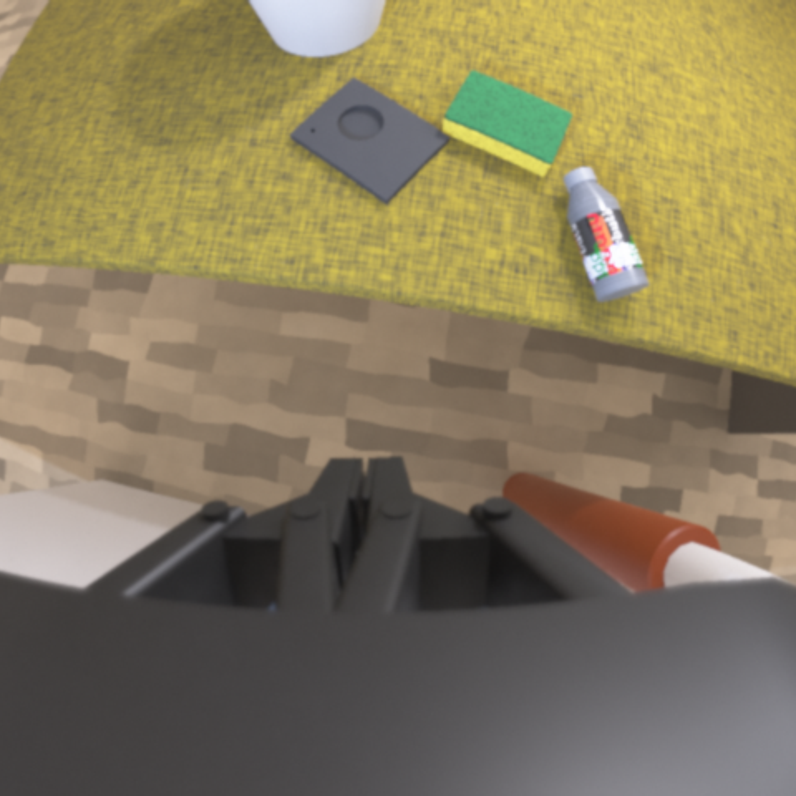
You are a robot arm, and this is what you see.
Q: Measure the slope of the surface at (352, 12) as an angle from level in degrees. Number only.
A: 79
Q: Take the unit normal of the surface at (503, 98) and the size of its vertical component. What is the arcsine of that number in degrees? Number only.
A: 90
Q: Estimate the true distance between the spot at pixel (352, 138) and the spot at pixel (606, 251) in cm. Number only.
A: 26
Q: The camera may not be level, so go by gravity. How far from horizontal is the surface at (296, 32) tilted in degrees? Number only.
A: 79
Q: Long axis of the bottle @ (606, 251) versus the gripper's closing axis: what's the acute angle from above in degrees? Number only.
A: 76
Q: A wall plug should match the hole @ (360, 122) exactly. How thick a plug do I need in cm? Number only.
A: 5
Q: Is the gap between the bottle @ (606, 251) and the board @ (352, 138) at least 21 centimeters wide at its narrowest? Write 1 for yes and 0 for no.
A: 0
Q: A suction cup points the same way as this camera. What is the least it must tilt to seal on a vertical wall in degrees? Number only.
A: 86
